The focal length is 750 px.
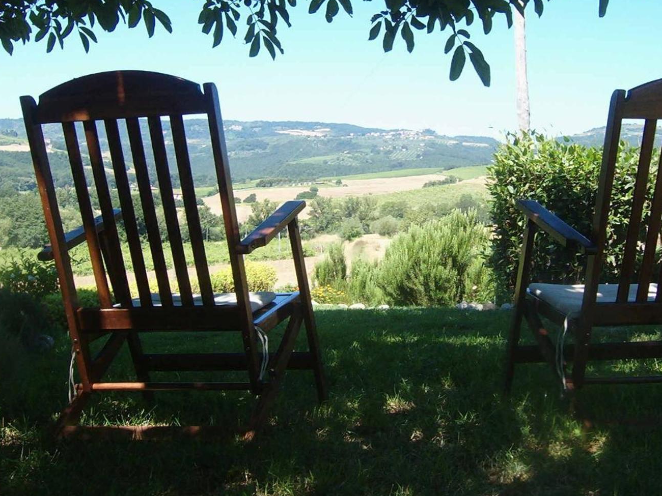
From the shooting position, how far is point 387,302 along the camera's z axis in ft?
27.3

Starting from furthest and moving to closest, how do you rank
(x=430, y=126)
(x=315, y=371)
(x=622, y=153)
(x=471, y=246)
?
(x=430, y=126), (x=471, y=246), (x=622, y=153), (x=315, y=371)

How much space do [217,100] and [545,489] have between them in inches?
57.6

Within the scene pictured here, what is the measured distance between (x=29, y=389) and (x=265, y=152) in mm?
23740

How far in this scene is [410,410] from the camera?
2702 millimetres

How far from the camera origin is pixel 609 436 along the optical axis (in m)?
2.36

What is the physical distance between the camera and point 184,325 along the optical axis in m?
2.50

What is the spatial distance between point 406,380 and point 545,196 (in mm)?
3312

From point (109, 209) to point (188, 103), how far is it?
1.73 ft

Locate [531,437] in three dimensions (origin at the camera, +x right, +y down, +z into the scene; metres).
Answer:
(0.64, 0.61, 2.40)

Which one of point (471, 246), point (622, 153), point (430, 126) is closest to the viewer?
point (622, 153)

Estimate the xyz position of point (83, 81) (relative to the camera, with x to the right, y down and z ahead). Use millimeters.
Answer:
(-744, -506, 2330)

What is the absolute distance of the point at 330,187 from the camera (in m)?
25.6

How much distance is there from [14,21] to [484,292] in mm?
4960

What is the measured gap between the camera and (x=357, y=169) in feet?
90.2

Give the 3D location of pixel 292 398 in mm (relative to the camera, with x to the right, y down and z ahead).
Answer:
(-145, 572, 2932)

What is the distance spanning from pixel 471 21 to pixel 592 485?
1.78 metres

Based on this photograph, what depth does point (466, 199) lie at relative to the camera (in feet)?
35.7

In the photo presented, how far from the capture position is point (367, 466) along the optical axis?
227 centimetres

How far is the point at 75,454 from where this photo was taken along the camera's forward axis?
2415mm

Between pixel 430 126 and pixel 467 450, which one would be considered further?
pixel 430 126

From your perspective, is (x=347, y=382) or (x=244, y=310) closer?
(x=244, y=310)

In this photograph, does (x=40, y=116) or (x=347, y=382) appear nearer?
(x=40, y=116)
